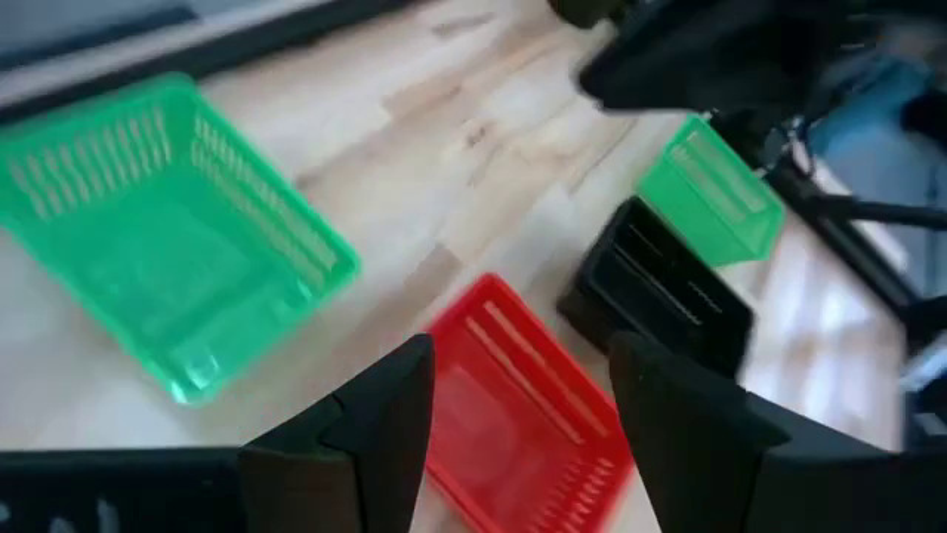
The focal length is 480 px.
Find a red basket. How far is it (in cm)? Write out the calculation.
Position in the image: (527, 449)
Edges: (442, 489), (579, 369)
Apparent span = √((579 - 442)² + (489 - 369)²) = 182 px
Actual span ≈ 11.5 cm
Distance = focal length · actual span / apparent span = 480 · 11.5 / 182 = 30.3 cm
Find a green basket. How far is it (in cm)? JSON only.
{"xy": [150, 208], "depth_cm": 28.9}
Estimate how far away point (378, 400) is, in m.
0.072
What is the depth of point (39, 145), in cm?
23.2
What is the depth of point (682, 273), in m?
0.428
